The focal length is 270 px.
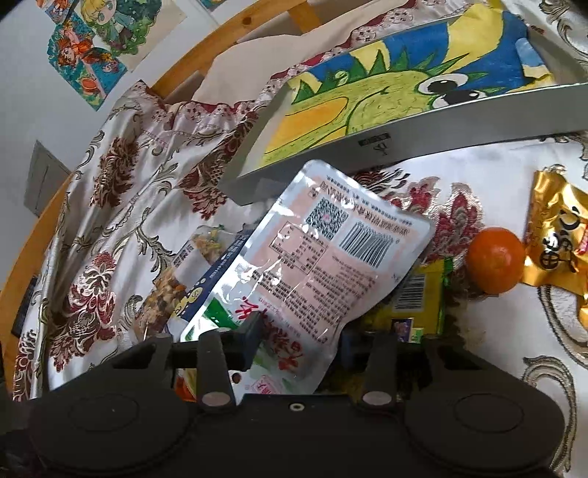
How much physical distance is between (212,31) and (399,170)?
0.619m

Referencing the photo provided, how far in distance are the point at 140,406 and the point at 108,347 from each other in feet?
0.935

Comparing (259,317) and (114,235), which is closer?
(259,317)

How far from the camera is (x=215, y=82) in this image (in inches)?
18.06

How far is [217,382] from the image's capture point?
6.2 cm

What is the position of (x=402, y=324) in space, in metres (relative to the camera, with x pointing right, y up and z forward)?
(0.050, -0.033, 0.121)

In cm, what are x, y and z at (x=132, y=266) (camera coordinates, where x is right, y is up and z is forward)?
(-20.0, -1.5, 29.2)

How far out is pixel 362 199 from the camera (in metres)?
0.148

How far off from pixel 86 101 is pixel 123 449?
104.8 centimetres

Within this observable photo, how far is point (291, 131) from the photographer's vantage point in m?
0.321

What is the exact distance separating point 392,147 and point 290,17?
462 mm

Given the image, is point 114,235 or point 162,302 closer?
point 162,302

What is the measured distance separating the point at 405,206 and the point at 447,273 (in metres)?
0.045

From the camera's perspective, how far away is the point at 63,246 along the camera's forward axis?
1.060 feet

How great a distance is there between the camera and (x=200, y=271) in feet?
0.763

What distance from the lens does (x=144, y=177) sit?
447 mm

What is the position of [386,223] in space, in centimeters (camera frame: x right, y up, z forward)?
(4.7, 1.6, 14.0)

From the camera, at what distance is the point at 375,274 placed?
0.443 feet

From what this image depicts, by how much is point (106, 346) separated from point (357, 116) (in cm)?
37.5

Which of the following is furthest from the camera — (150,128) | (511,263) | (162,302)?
(150,128)

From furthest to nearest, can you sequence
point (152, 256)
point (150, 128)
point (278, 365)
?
point (150, 128), point (152, 256), point (278, 365)

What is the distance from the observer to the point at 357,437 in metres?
0.045

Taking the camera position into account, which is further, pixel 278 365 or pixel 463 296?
pixel 278 365
